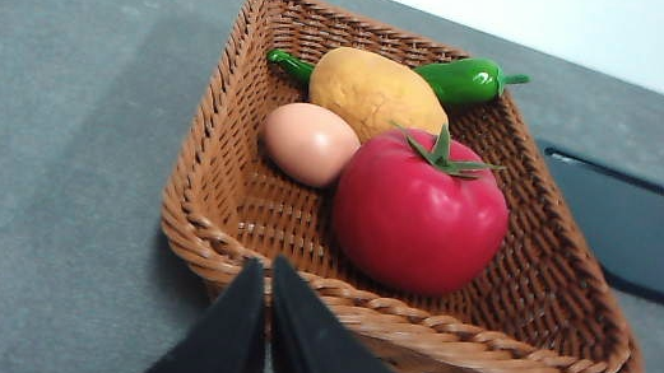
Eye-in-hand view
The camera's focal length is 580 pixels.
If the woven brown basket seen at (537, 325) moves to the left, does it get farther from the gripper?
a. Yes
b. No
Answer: b
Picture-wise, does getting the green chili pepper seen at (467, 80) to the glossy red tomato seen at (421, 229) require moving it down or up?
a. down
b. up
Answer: a
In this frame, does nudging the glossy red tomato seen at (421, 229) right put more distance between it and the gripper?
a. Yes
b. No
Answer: a
